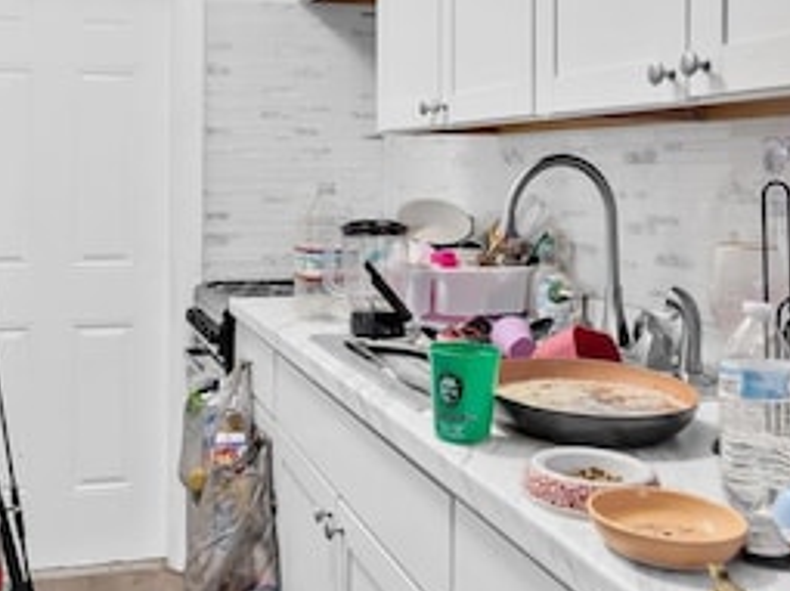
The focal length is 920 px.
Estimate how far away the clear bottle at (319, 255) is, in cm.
234.4
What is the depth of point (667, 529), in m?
0.880
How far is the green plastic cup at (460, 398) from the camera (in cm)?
121.8
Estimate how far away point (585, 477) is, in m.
1.048
